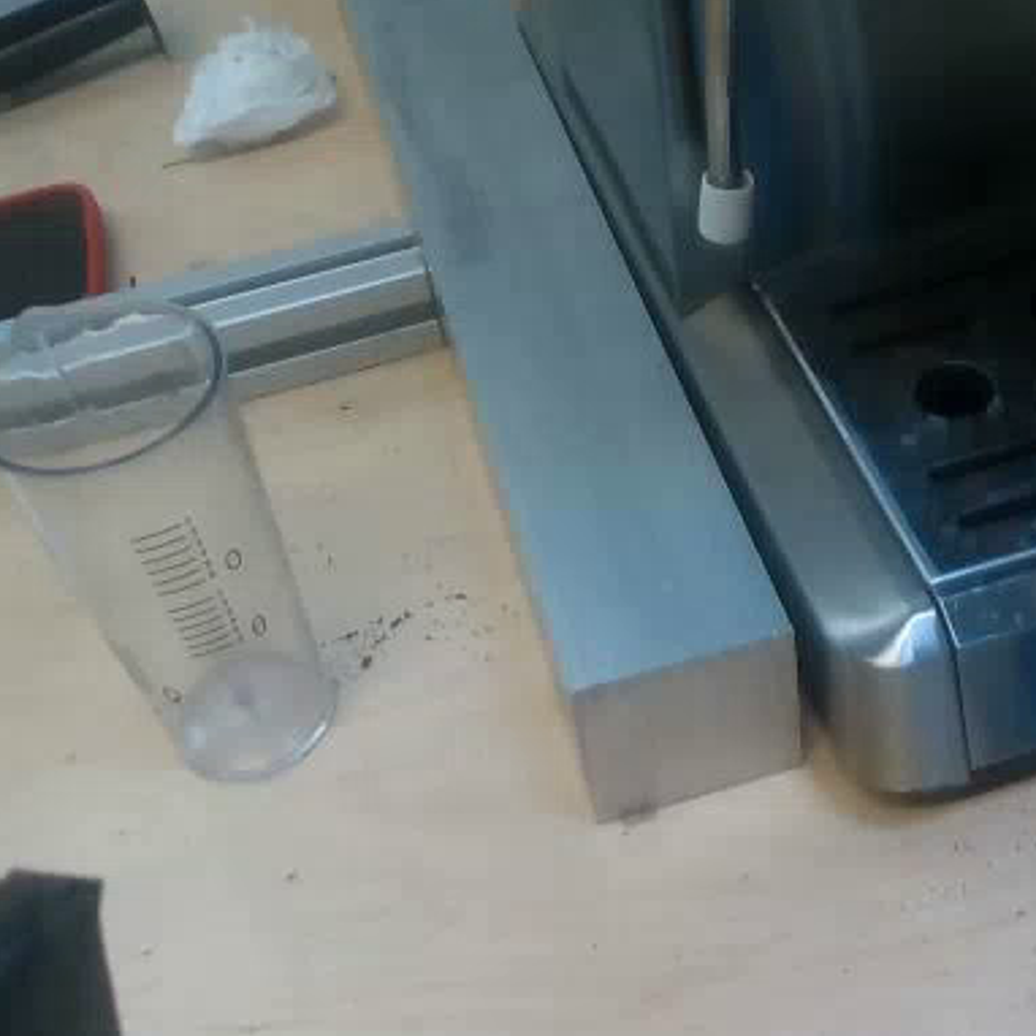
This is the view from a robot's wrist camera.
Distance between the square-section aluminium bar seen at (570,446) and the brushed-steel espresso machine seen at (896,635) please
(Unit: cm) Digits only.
10.1

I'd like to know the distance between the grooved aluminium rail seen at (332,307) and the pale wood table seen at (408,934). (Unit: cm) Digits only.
20.4

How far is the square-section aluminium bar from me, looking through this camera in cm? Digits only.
40.5

